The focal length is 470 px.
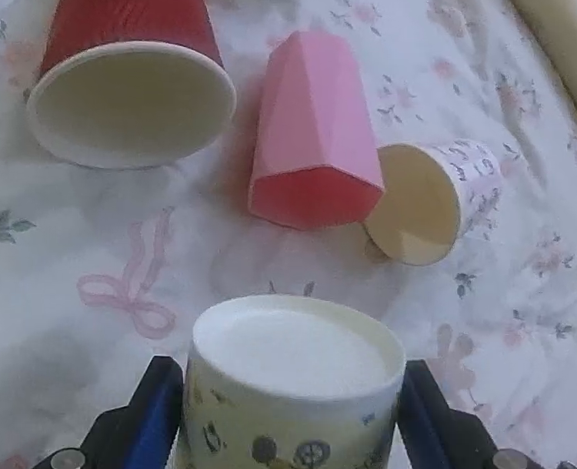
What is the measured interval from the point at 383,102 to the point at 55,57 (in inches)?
8.91

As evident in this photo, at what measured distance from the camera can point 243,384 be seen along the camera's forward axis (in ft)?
0.299

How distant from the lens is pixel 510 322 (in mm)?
331

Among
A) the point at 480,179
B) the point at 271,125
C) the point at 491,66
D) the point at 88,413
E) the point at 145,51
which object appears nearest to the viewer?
the point at 145,51

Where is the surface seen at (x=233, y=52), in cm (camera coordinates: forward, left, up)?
(27.1, 3.3, 11.0)

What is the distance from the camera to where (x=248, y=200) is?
0.251 metres

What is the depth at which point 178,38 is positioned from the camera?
159 mm

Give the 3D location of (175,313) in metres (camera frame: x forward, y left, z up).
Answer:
(0.216, 0.053, -0.037)

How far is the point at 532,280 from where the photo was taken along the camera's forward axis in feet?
1.160

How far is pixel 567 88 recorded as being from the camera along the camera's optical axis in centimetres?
45.4

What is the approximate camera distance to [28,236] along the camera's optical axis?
0.190 meters

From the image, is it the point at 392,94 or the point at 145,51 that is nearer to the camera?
the point at 145,51

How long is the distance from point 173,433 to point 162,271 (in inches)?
4.79

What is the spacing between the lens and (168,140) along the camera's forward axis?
21.5 cm

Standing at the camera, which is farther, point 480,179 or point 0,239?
point 480,179

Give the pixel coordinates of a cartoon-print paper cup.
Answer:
(285, 449)

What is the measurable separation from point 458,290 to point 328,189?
0.148 meters

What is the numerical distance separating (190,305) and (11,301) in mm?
84
